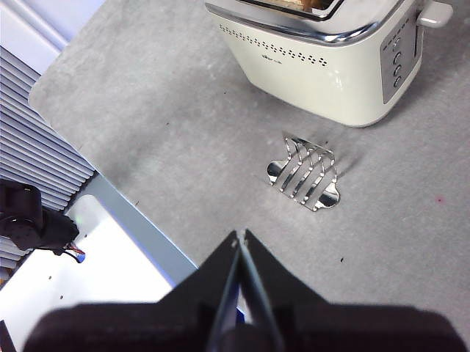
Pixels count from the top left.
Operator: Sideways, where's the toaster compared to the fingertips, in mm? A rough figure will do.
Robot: right 99 mm
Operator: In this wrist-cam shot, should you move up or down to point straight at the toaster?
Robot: up
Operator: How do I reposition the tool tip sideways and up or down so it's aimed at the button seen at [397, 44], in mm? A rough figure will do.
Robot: right 162 mm; up 74 mm
